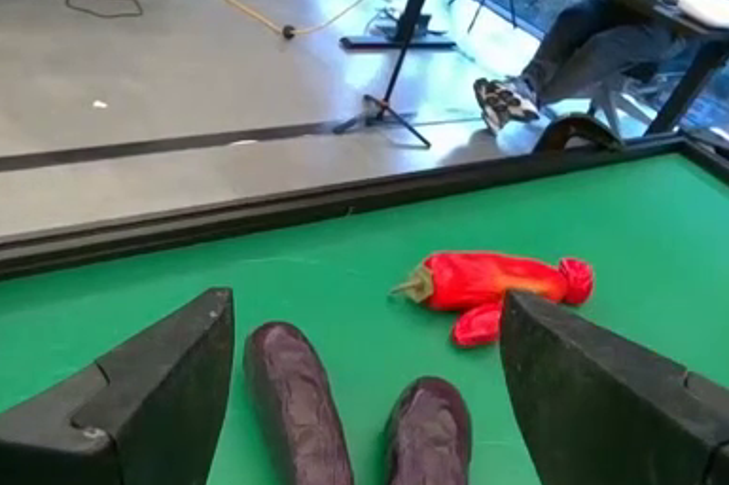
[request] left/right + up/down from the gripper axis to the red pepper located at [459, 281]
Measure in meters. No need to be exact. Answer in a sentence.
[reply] The sideways and vertical offset from the gripper's axis to the red pepper located at [459, 281] is 0.09 m to the right and 0.12 m down.
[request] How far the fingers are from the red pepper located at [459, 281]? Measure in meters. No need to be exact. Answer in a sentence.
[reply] The distance from the fingertips to the red pepper located at [459, 281] is 0.31 m.
